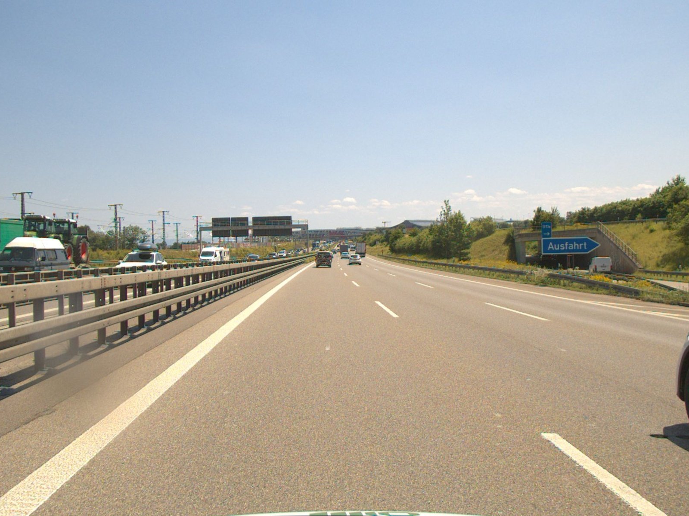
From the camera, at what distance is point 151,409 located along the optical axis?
6756mm

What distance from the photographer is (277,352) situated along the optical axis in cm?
1085

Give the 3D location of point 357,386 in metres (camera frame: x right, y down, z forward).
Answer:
(0.15, 1.45, 8.24)

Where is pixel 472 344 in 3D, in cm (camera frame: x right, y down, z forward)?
(222, 143, 1214)

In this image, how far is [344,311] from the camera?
1873cm

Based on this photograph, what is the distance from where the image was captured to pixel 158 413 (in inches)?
260

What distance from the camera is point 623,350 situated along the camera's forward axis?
11673mm

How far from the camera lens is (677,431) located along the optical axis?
6201 mm

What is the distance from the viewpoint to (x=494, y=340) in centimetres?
1263

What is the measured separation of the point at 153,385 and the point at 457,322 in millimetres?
9408

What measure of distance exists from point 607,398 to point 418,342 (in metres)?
4.87

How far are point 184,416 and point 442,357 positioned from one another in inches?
199

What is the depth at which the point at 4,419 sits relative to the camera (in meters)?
6.30

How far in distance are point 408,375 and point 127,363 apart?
3.82 m

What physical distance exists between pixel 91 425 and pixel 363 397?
110 inches

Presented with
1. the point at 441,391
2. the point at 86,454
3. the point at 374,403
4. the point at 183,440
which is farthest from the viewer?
the point at 441,391

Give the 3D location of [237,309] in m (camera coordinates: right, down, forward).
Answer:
(-2.92, 1.33, 18.86)

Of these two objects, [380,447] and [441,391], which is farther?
[441,391]

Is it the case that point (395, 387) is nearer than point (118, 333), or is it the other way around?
point (395, 387)

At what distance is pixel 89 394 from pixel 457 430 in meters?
3.94

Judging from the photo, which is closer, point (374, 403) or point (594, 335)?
point (374, 403)

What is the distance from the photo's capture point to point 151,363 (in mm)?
9656

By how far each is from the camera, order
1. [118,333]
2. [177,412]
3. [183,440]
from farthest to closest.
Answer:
1. [118,333]
2. [177,412]
3. [183,440]
